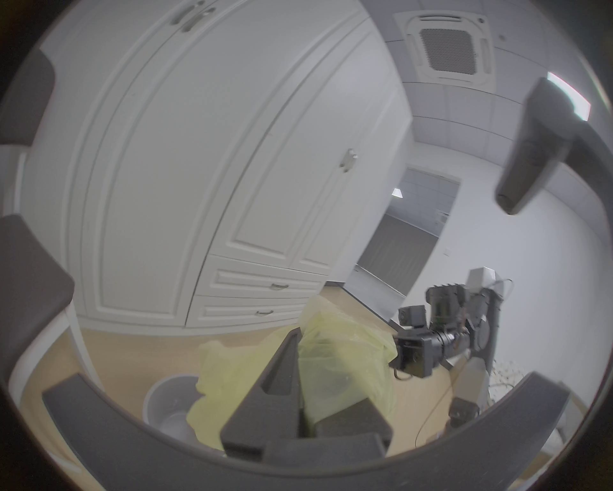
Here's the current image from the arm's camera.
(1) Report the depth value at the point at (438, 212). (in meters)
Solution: around 3.92 m
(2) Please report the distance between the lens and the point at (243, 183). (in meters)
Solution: around 0.48 m
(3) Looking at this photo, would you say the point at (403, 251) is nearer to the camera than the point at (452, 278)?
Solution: no
